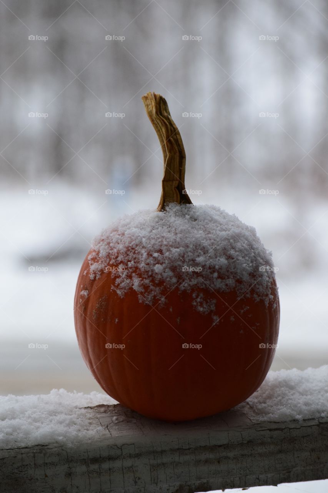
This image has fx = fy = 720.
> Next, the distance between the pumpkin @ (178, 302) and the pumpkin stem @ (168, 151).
10.5cm
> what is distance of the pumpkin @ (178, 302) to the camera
45.7cm
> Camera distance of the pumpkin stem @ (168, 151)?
48.7cm
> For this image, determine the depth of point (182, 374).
46.0cm
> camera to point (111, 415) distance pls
50.1cm
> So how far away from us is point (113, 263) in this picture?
47.6cm
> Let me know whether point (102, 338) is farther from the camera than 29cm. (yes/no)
yes
